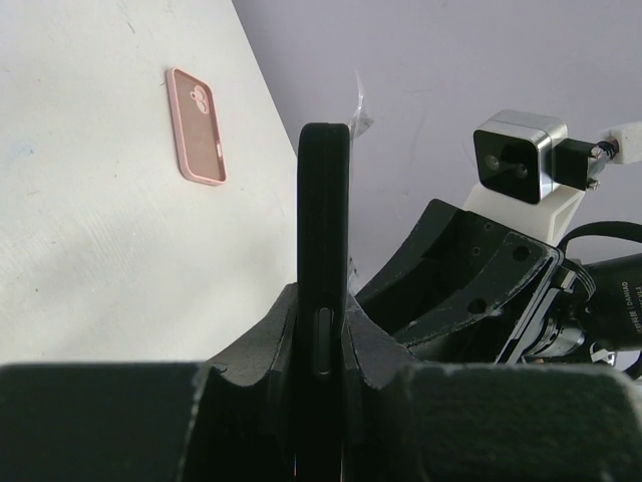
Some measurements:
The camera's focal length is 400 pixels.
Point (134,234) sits 401 millimeters from the camera.
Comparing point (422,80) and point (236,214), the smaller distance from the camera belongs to point (236,214).
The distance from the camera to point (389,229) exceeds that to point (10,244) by 535 millimeters.
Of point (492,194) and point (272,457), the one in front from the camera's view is point (272,457).
